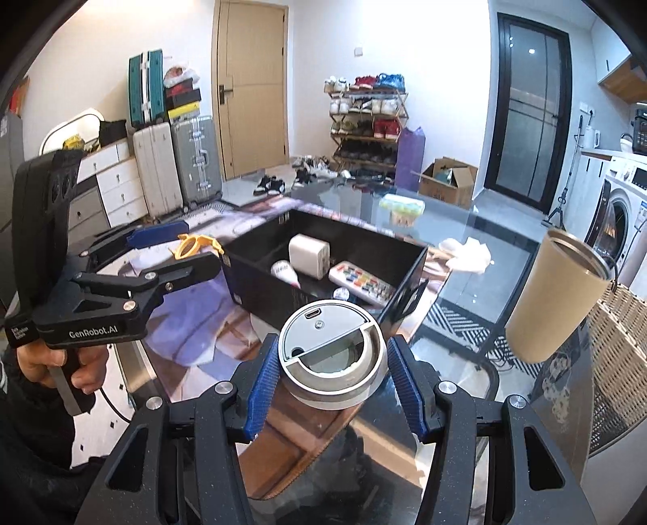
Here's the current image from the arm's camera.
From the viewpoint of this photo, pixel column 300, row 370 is 0.3ft away.
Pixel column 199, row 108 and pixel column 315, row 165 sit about 4.0ft from each other.
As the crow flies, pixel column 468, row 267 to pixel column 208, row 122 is 6.5ft.
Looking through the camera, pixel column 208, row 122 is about 4.7ft away.
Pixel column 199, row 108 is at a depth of 4.5ft.
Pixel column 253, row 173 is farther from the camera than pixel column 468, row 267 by 6.9ft.
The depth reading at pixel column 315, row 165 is 7.1ft.
